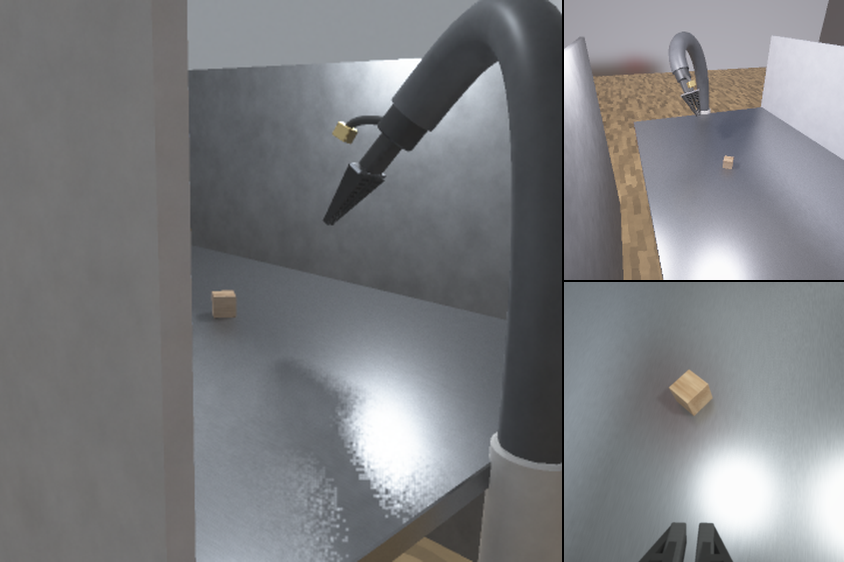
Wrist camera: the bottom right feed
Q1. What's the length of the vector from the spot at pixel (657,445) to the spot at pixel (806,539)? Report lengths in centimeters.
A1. 21.0

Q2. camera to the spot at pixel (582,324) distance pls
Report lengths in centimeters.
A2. 47.4

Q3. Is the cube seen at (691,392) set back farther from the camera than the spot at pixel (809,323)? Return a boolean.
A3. False

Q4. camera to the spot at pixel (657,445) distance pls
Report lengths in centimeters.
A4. 33.7

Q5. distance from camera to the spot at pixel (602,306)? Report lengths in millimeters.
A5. 486

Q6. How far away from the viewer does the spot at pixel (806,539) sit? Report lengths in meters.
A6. 0.257

